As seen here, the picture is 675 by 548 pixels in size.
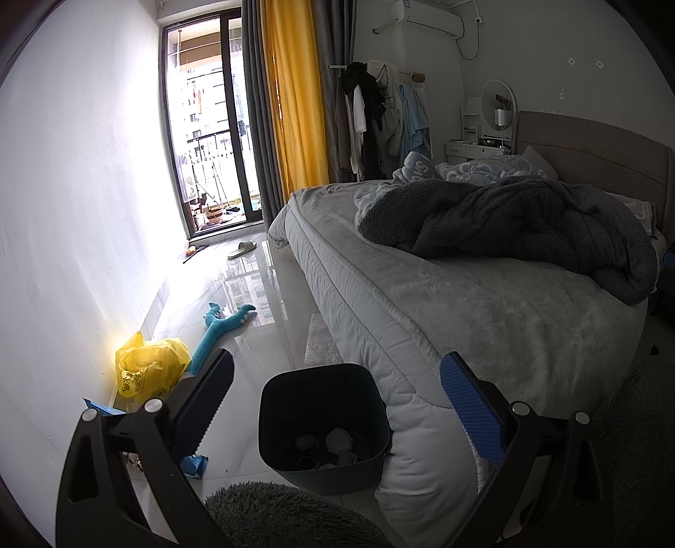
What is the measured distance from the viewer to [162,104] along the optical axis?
148.0 centimetres

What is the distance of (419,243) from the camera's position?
51.1 centimetres

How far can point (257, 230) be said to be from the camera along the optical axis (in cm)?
223.6

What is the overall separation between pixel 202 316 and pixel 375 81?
202.3cm

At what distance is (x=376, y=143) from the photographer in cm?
186.6

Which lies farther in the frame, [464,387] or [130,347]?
[130,347]

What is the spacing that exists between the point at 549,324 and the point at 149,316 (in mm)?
1528

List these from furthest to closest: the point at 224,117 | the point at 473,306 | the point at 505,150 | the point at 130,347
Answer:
the point at 224,117, the point at 505,150, the point at 130,347, the point at 473,306

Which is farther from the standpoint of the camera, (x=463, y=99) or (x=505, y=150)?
(x=463, y=99)

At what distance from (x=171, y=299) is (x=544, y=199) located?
180.2 cm

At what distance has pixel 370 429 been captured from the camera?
1.872 ft

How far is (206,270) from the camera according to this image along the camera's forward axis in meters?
1.66

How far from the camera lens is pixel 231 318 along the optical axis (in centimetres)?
108.7

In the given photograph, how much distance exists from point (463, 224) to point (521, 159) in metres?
1.53

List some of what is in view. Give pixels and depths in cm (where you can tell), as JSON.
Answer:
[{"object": "slipper", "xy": [243, 250], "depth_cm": 183.3}, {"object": "yellow plastic bag", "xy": [148, 367], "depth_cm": 67.9}, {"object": "grey shaggy rug", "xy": [287, 519]}, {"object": "dark trash bin", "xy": [325, 426], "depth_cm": 61.0}, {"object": "teal plush toy", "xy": [224, 325], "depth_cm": 105.8}, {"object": "grey blanket", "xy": [527, 219], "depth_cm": 50.0}]

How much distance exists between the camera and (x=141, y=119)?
115.3cm

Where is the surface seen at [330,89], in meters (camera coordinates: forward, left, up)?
(1.683, 0.037, 1.527)

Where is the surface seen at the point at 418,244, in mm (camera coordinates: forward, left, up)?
(516, -171, 73)
